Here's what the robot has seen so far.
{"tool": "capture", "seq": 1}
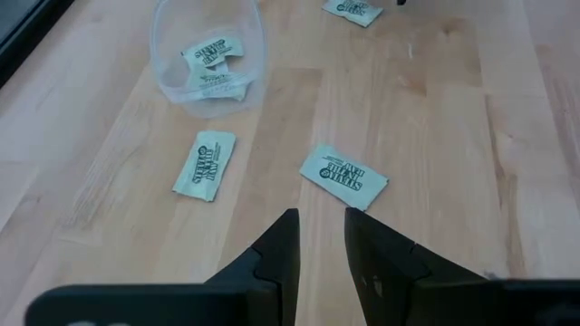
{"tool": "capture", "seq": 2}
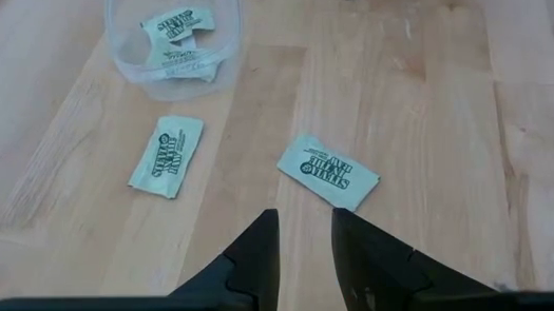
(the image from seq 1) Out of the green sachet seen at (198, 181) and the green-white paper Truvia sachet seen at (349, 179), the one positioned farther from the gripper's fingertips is the green sachet.
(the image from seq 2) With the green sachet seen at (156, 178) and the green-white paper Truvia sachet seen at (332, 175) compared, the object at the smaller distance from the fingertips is the green-white paper Truvia sachet.
